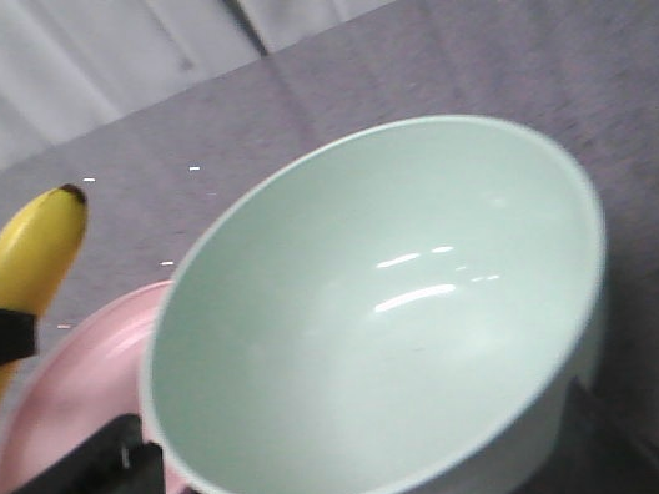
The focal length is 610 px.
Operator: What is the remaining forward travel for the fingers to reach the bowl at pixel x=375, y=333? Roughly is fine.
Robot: 21cm.
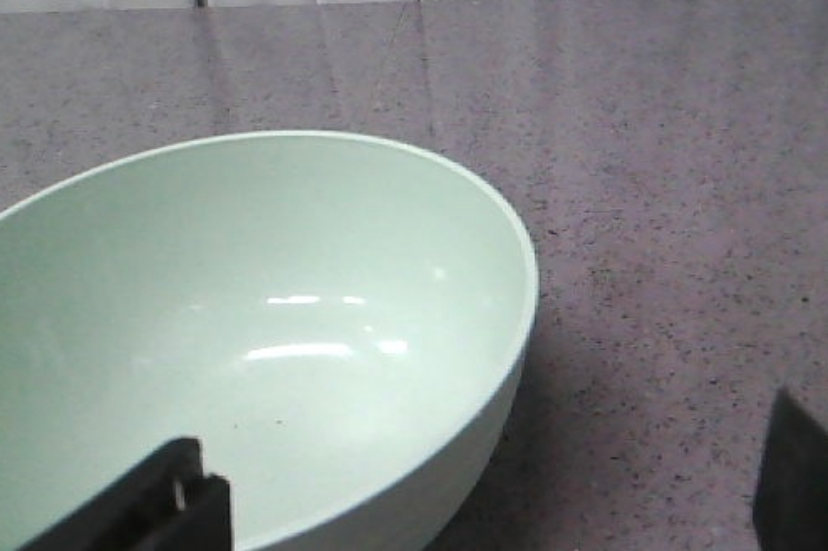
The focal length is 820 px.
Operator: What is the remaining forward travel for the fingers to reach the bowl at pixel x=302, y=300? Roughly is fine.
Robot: 23cm.
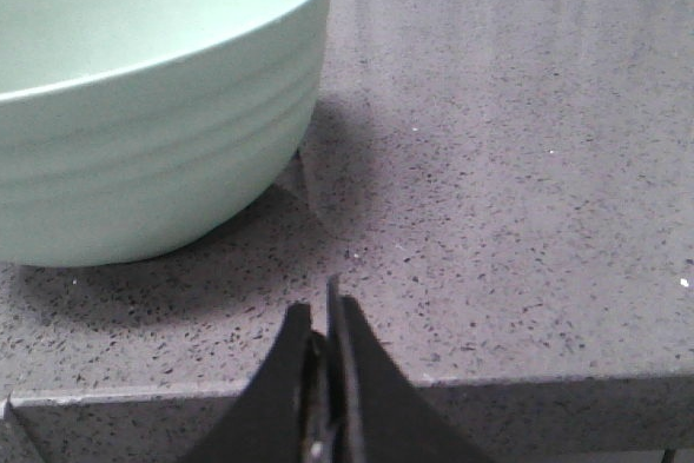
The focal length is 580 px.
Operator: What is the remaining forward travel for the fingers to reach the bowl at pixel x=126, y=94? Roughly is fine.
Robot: 5cm.
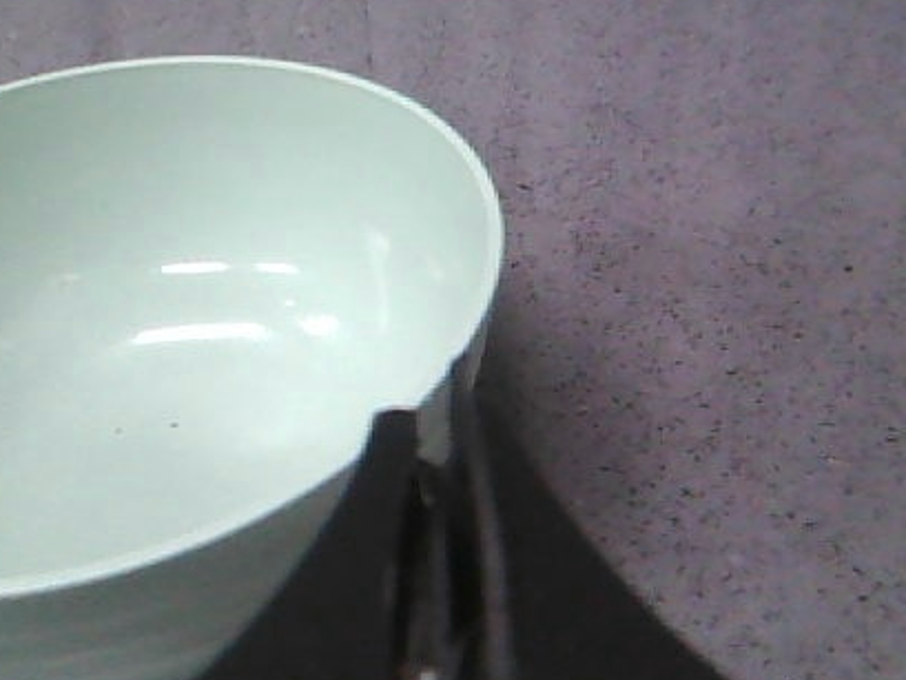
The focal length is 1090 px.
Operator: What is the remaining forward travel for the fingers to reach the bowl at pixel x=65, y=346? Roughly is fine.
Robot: 21cm.
